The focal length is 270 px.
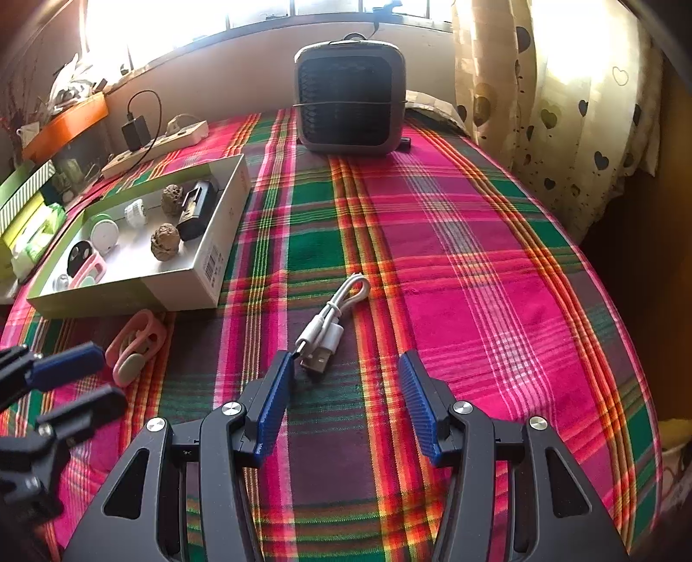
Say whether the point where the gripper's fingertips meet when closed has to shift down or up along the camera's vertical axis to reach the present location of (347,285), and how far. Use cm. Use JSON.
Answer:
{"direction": "up", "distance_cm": 3.9}

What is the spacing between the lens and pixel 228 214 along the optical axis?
0.174 meters

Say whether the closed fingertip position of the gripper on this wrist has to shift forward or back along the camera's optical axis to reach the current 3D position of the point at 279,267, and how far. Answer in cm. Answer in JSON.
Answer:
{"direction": "forward", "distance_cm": 3.7}

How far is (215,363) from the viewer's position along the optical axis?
0.128 meters

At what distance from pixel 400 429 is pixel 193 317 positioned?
133 mm

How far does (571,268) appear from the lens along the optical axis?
16.1 centimetres

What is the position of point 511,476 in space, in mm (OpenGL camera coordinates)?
(53, -59, -56)

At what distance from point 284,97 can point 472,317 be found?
1.824 feet

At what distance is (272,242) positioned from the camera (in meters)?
0.183

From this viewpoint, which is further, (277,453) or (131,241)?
(131,241)

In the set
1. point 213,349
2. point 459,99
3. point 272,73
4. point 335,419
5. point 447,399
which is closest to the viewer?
point 447,399

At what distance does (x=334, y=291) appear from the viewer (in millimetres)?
155

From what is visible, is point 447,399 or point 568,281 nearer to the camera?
point 447,399

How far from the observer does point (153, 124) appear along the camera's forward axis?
0.427m

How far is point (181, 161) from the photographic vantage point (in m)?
0.307

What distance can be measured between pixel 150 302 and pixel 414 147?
31.8 cm

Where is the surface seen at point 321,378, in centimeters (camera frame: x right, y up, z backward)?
(-1.1, -4.3, -12.3)

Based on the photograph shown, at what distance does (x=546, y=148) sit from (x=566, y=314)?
61.5 centimetres

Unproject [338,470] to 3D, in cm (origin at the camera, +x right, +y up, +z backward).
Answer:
(-0.2, -7.8, -9.6)

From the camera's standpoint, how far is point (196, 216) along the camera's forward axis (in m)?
0.176

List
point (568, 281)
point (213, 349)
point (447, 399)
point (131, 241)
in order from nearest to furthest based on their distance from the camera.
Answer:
point (447, 399), point (213, 349), point (568, 281), point (131, 241)

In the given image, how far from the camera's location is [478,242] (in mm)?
178

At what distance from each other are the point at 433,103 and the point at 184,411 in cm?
47.4

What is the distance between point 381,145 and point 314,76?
10.3 centimetres

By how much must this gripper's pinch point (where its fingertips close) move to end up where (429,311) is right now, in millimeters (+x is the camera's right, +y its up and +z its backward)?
(47, 25, -15)

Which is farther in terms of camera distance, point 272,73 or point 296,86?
point 272,73

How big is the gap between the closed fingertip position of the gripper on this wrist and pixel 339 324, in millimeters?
22
